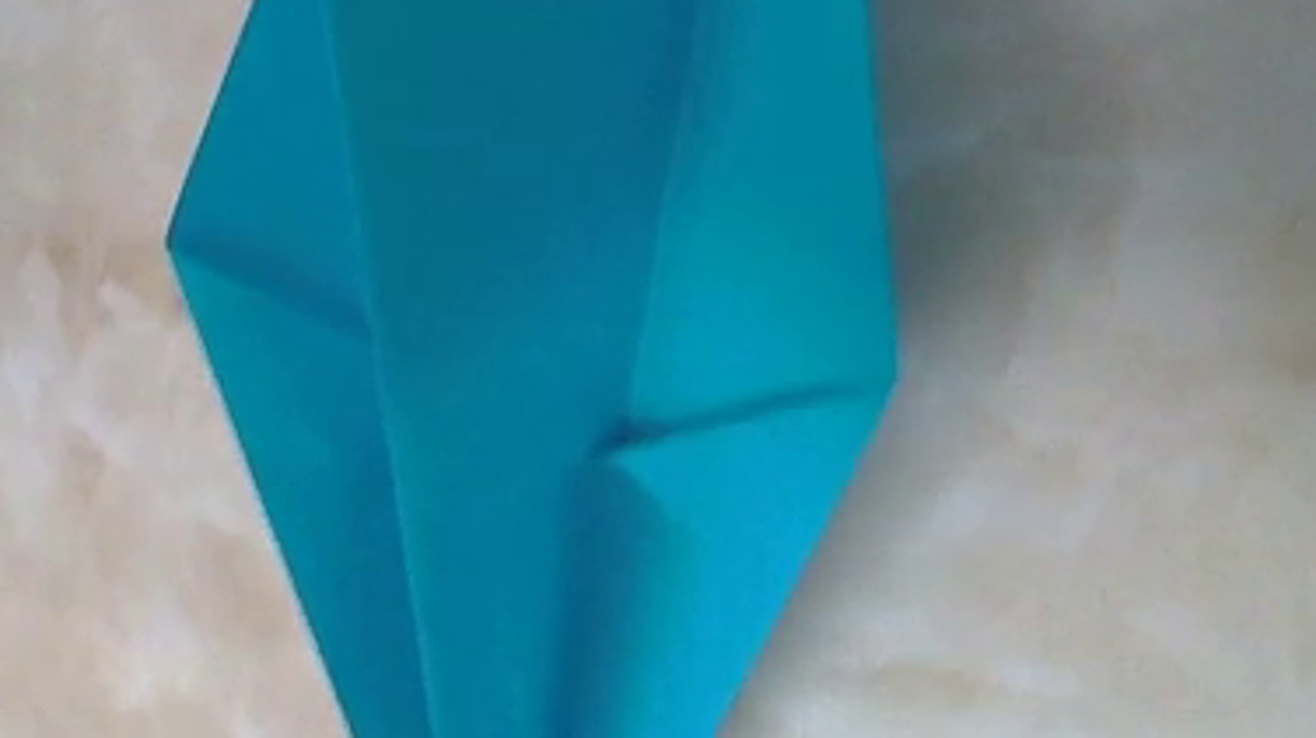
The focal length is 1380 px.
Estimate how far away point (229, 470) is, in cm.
23.0
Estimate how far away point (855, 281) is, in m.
0.15
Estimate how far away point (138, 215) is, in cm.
24.1
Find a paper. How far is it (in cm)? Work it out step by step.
Pixel: (533, 222)
Endpoints: (211, 358), (889, 320)
Apparent size = sqrt((889 - 211)^2 + (358 - 320)^2) = 679 px
True size: about 8.0 cm
Depth = focal length * true size / apparent size = 1380 * 8.0 / 679 = 16.3 cm
